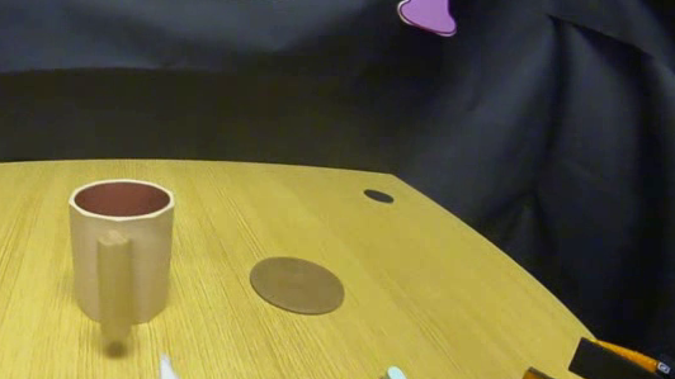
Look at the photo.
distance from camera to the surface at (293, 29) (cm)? 66.4
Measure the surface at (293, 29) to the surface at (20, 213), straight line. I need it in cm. 54.7
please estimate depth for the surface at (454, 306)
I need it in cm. 41.6
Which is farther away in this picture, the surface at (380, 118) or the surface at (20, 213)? surface at (380, 118)
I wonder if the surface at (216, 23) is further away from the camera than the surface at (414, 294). Yes
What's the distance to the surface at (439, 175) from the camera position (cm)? 85.6
